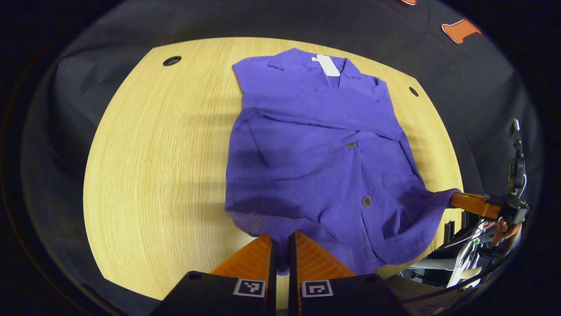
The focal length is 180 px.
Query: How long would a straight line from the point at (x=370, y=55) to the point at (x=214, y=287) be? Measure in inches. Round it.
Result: Somewhere around 31 inches.
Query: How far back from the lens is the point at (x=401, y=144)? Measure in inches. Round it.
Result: I'd say 14 inches.
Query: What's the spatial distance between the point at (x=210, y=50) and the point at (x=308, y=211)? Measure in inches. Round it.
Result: About 21 inches, straight-line.
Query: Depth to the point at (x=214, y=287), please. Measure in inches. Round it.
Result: Maybe 2 inches.
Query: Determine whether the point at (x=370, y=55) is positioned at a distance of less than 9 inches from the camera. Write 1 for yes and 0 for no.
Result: 0
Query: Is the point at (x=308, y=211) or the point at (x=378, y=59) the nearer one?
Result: The point at (x=308, y=211) is nearer the lens.
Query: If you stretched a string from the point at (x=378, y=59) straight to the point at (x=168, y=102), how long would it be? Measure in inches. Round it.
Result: About 30 inches apart.
